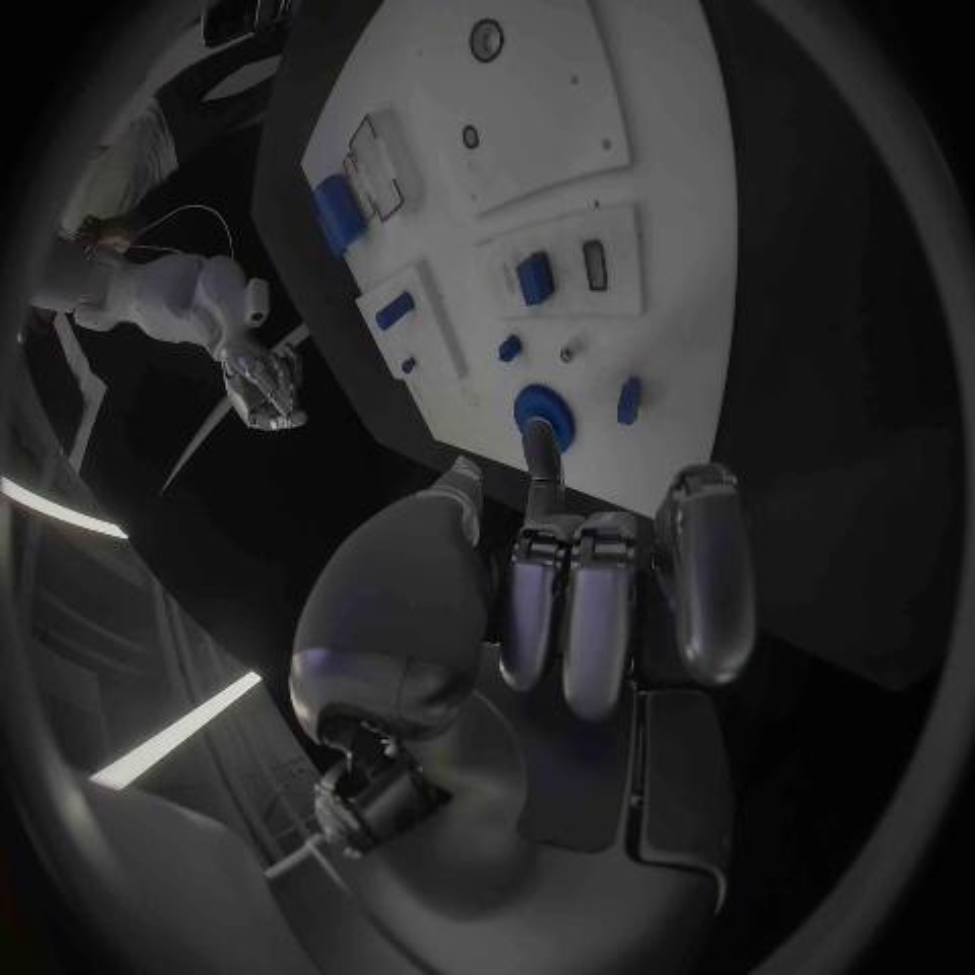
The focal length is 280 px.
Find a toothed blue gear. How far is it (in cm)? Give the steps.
Location: (537, 401)
Edge pixels: (515, 400), (574, 428)
Apparent size = sqrt((574 - 515)^2 + (428 - 400)^2) = 65 px
Real size: about 5.6 cm
Depth = focal length * real size / apparent size = 280 * 5.6 / 65 = 24.1 cm
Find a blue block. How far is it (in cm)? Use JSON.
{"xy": [533, 275], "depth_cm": 14.0}
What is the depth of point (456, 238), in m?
0.178
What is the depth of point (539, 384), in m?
0.227
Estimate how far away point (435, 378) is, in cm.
29.9
